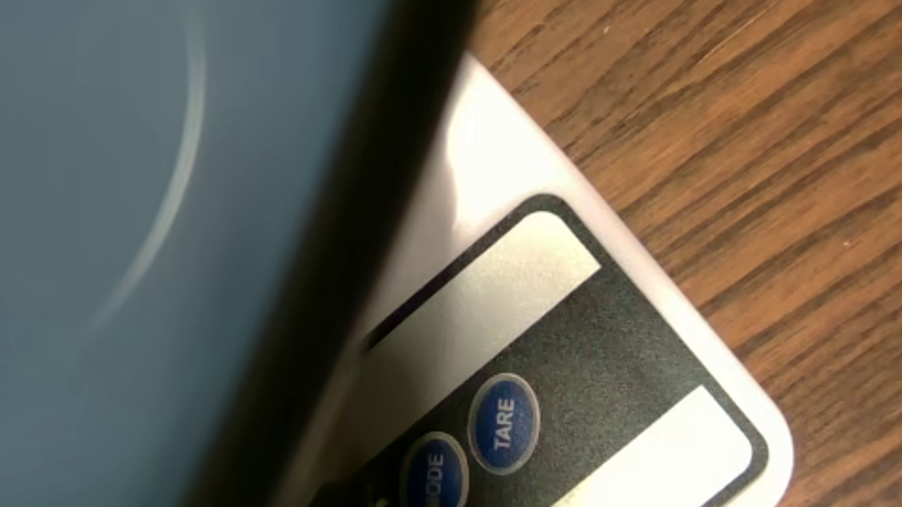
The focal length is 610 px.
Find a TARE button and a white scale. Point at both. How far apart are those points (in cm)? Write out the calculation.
TARE button: at (505, 413), depth ≈ 9.5 cm
White scale: at (563, 428), depth ≈ 9.4 cm
Difference in the image plane ≈ 0.9 cm
Depth difference = 9.5 - 9.4 = 0.1 cm
Total distance = √(difference in the image plane² + depth difference²) = √(0.9² + 0.1²) = 0.9 cm
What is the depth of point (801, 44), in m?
0.110
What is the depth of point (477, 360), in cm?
9.5
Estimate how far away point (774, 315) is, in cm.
10.8
